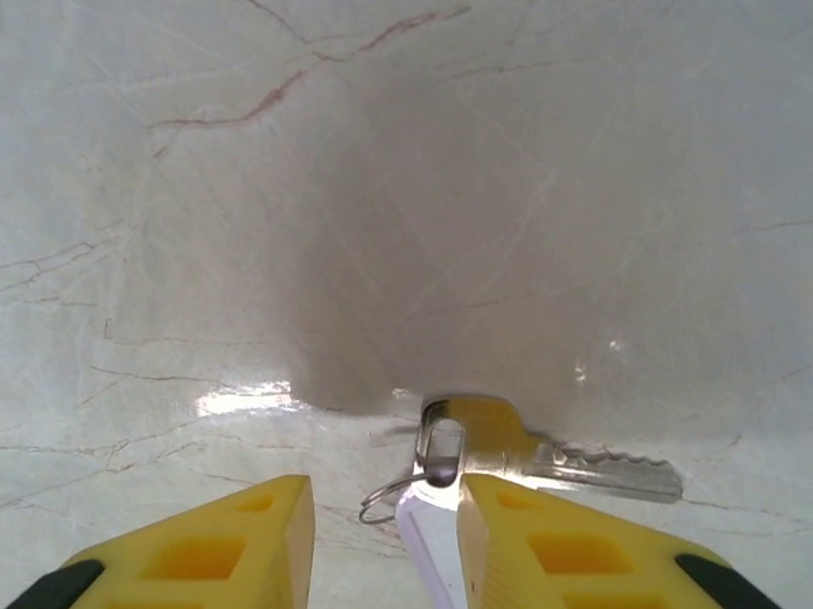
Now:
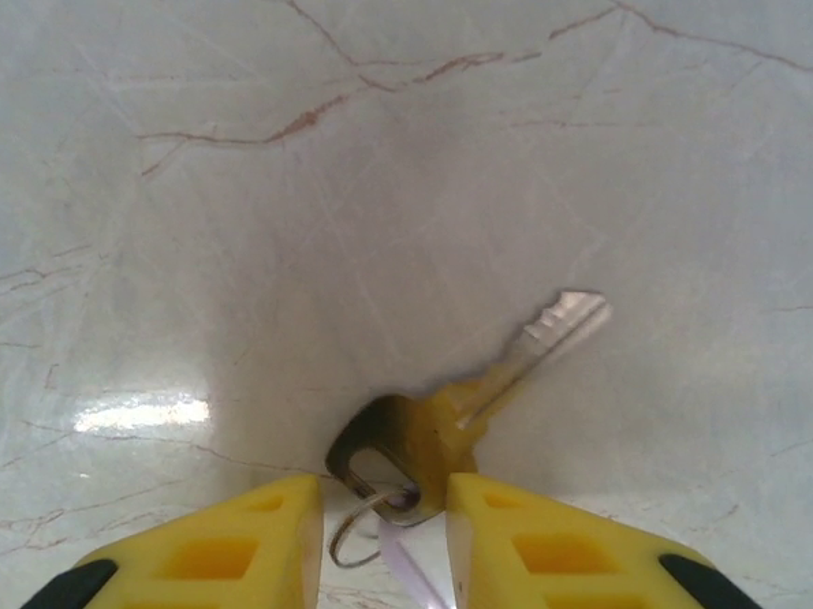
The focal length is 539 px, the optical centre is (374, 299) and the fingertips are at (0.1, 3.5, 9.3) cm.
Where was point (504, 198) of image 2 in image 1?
[455, 144]
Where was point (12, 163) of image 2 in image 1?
[61, 159]
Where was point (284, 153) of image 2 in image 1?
[261, 127]
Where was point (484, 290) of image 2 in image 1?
[448, 231]
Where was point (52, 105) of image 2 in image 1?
[83, 110]
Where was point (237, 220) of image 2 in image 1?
[230, 188]
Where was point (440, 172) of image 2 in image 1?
[394, 128]
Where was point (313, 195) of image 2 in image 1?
[289, 160]
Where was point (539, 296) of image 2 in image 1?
[501, 233]
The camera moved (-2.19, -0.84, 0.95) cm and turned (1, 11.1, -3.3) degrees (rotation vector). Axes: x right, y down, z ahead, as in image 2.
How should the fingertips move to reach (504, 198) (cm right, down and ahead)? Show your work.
Same point in image 1: (455, 144)
Lens distortion: small
Corrected for the turn = (455, 144) rotated by (-1, -11.1, 3.3) degrees = (358, 158)
Shift in x = 358 − 504 = -146 px
Pixels from centre = 358 − 374 = -16 px
Depth = (focal length × move right − pixels from centre × move ahead) / shift = (539 × (-2.19) − (-16) × 0.95) / (-146) = (-1180.41 − (-15.2)) / (-146) = -1165.21 / (-146) = 8.0 cm
Right of the camera = (x − centre x) × depth / focal length = (504 − 374) × 8.0 / 539 = 1.9 cm
Down from the camera = (y − centre y) × depth / focal length = (198 − 299) × 8.0 / 539 = -1.5 cm
From the fingertips = (right, down, depth) − fingertips = (1.9, -1.5, 8.0) − (0.1, 3.5, 9.3) = (1.8, -5.0, -1.3) cm
If I closed now, would that point be between the fingertips? no
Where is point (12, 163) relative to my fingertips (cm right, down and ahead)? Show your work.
Same point in image 1: (61, 159)
Lens distortion: small
Corrected for the turn = (61, 159) rotated by (-1, -11.1, 3.3) degrees = (-86, 126)
Shift in x = -86 − 12 = -98 px
Pixels from centre = -86 − 374 = -460 px
Depth = (focal length × move right − pixels from centre × move ahead) / shift = (539 × (-2.19) − (-460) × 0.95) / (-98) = (-1180.41 − (-437)) / (-98) = -743.41 / (-98) = 7.6 cm
Right of the camera = (x − centre x) × depth / focal length = (12 − 374) × 7.6 / 539 = -5.1 cm
Down from the camera = (y − centre y) × depth / focal length = (163 − 299) × 7.6 / 539 = -1.9 cm
From the fingertips = (right, down, depth) − fingertips = (-5.1, -1.9, 7.6) − (0.1, 3.5, 9.3) = (-5.2, -5.4, -1.7) cm
If I closed now, would that point be between the fingertips? no
